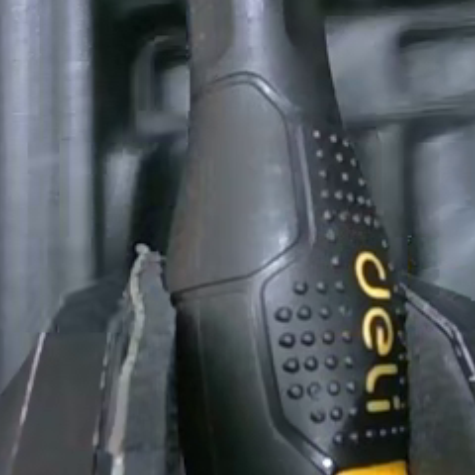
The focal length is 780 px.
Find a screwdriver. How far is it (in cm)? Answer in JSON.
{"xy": [291, 357], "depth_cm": 8.0}
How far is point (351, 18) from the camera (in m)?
0.13
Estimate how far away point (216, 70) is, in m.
0.09
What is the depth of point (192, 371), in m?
0.09
